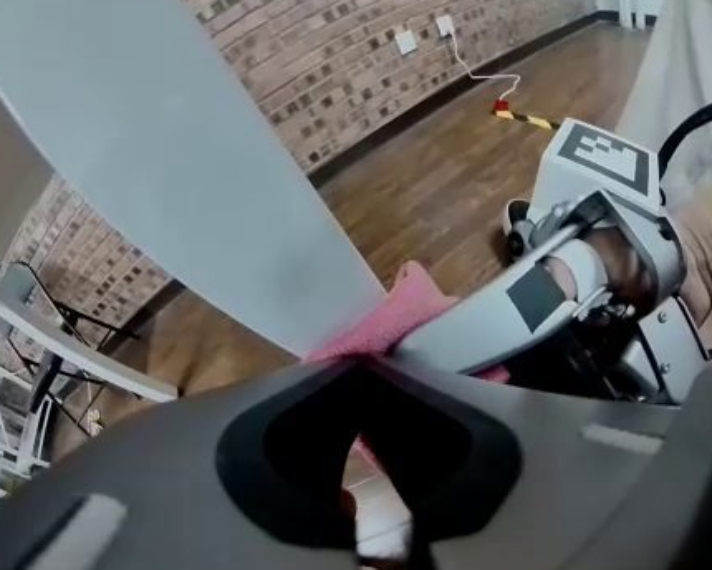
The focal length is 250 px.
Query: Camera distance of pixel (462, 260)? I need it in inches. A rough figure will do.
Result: 24 inches
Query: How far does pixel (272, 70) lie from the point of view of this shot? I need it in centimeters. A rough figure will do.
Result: 71 centimeters
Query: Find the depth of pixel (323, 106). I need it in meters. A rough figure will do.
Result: 0.87 meters
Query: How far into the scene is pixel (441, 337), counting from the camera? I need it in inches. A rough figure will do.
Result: 4 inches
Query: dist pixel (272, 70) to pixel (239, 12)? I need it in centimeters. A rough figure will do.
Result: 26 centimeters
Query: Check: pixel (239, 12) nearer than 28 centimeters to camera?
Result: no
